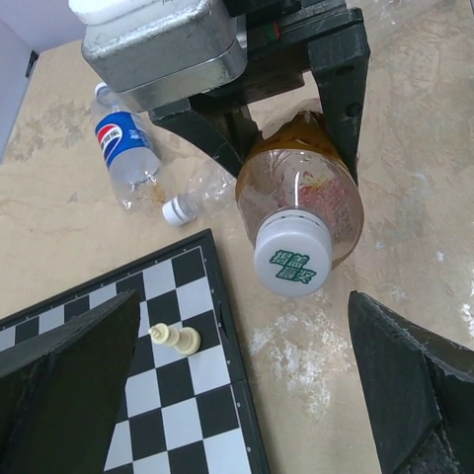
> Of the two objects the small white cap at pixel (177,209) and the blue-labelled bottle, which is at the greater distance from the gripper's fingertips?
The blue-labelled bottle.
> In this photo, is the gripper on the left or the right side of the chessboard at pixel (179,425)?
Right.
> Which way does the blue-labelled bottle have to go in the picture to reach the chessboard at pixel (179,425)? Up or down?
Down.
